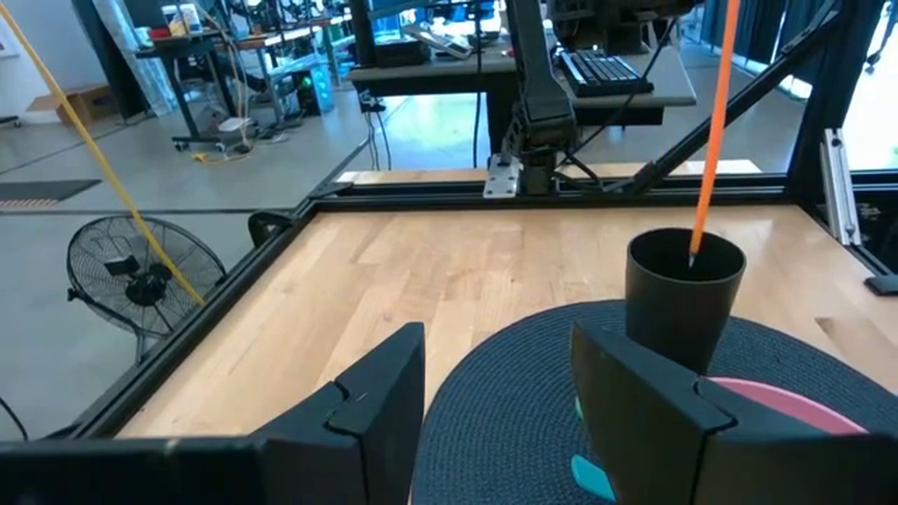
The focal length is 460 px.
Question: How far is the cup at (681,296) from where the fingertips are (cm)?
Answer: 23.3 cm.

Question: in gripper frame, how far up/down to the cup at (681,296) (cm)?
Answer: Down: 7.0 cm.

